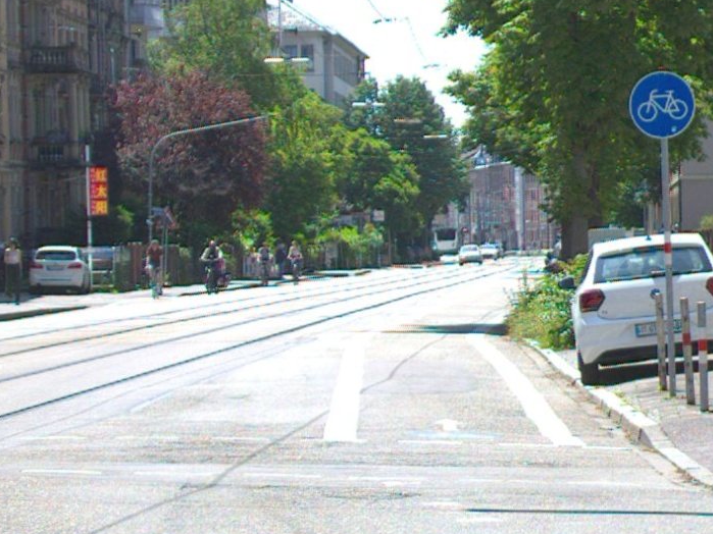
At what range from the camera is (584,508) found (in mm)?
19924

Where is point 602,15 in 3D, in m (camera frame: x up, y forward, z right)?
(3.77, 52.65, 3.71)

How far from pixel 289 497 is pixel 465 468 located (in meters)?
3.25

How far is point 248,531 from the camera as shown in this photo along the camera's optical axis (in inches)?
713

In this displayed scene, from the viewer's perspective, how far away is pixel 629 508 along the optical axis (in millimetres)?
20052

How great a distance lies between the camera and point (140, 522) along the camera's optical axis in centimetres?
1877

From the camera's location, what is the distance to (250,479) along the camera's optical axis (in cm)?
2217

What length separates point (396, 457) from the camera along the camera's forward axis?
24.4 metres

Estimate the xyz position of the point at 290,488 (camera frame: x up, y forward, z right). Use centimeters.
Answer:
(-135, 2142, -41)

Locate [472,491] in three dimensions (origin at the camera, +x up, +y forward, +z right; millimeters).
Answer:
(-1358, 21247, 708)

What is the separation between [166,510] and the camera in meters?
19.5

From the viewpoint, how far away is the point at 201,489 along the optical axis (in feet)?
69.4

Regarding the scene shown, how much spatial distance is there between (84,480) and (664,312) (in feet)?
47.0

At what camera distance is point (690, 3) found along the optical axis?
51.8 meters
